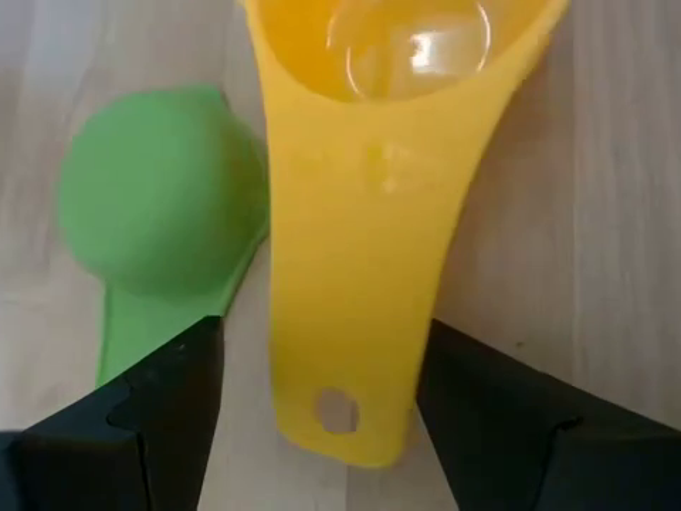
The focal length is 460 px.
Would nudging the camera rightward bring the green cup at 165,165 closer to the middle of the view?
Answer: no
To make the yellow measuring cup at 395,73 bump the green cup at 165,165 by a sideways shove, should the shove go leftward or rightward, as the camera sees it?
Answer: leftward
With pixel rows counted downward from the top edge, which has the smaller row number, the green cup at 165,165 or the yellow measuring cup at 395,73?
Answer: the yellow measuring cup
